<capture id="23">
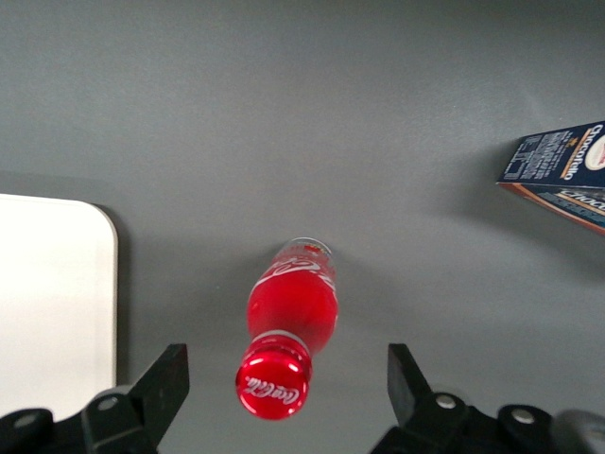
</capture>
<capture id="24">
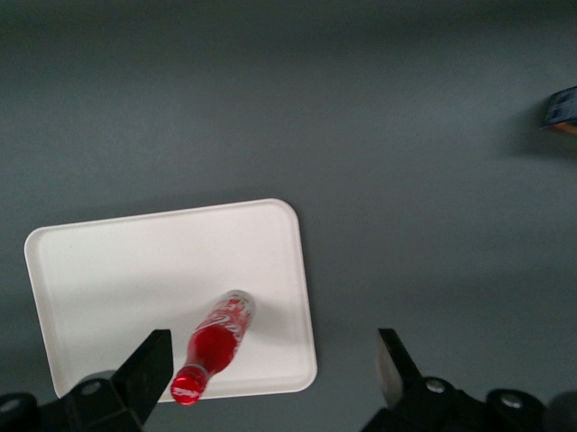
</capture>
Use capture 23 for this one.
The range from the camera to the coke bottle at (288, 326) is 16.0 cm.
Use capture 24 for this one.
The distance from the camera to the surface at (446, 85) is 42.3 cm.
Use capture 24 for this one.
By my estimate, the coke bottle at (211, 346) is 33.0 cm from the camera.
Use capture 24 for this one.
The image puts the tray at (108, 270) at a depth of 46.9 cm.
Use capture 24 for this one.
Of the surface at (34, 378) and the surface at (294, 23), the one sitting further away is the surface at (34, 378).
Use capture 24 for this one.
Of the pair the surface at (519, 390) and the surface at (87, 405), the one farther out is the surface at (519, 390).
